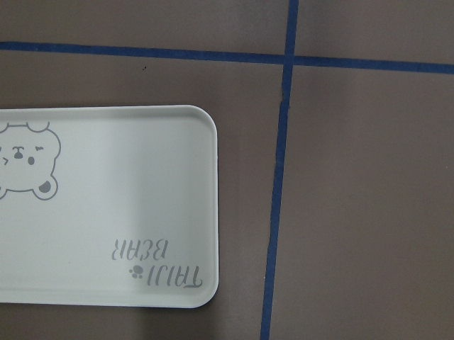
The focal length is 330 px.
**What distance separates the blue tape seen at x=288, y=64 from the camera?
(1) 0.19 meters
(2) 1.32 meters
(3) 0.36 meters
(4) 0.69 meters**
3

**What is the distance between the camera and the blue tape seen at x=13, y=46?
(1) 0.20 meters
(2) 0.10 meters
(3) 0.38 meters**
3

